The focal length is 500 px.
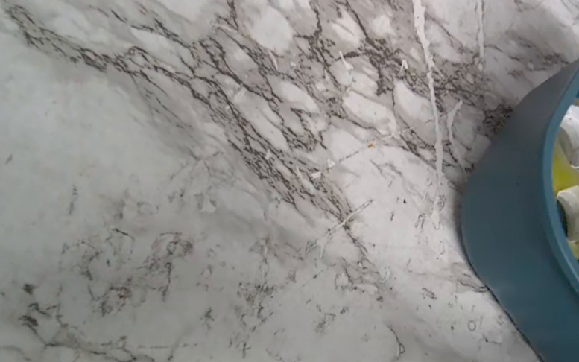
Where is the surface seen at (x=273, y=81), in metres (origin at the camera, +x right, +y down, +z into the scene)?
(-0.006, -0.040, 0.230)

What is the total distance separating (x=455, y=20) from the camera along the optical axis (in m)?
0.30

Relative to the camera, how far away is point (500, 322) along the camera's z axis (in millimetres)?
254

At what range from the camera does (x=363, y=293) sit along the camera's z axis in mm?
222

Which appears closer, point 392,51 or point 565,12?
point 392,51

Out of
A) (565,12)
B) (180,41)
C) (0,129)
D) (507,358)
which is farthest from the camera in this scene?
(565,12)

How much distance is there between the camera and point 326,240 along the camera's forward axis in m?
0.22

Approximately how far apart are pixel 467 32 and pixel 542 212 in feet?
0.46

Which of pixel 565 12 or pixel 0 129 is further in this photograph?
pixel 565 12

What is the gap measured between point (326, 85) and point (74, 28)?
108 millimetres

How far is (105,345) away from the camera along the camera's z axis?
0.17 m

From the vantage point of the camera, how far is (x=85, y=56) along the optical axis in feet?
0.64

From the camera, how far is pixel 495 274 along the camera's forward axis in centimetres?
23.7

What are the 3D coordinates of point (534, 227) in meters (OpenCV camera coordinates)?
(0.103, 0.019, 0.204)

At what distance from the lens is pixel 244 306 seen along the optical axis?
196mm

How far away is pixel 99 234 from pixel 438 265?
0.16m

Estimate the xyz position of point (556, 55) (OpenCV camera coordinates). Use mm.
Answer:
(179, -77, 336)

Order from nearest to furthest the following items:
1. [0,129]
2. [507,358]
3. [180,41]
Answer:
[0,129]
[180,41]
[507,358]

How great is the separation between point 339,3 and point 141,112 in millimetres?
117

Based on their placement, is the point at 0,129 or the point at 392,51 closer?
the point at 0,129

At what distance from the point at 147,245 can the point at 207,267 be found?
0.02m

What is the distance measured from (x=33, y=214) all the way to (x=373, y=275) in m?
0.14

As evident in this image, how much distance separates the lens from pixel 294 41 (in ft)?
0.79
